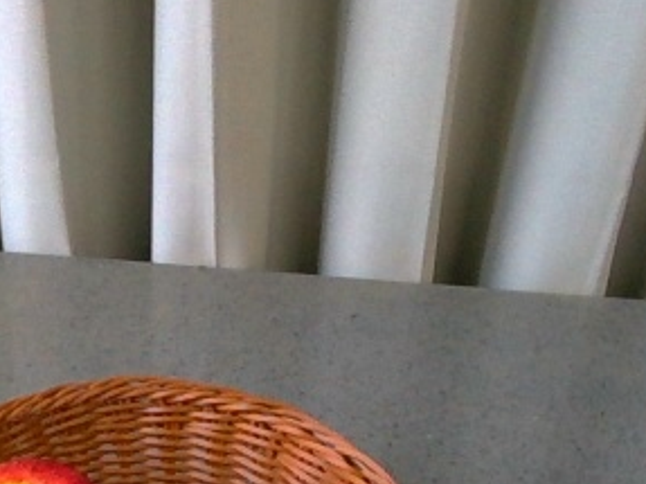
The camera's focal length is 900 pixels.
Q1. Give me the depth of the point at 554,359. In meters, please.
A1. 0.630 meters.

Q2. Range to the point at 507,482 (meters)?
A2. 0.500 meters.

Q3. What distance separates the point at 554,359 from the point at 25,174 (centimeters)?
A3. 39.6 centimeters.

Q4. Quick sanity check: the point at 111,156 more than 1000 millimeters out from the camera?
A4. No.

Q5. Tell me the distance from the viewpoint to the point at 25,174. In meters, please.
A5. 0.653 meters.

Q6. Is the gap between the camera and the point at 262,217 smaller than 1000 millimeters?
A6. Yes.

